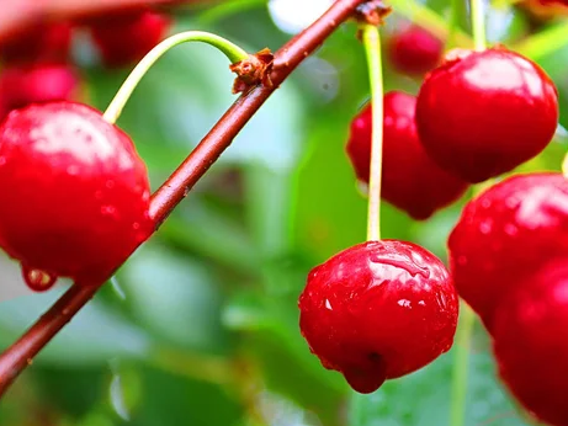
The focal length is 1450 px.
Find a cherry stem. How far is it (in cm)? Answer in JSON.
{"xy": [375, 128], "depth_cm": 18.1}
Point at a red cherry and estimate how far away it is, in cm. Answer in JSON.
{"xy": [524, 234], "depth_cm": 16.2}
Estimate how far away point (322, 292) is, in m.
0.165
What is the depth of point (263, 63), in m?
0.172
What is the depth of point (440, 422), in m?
0.251
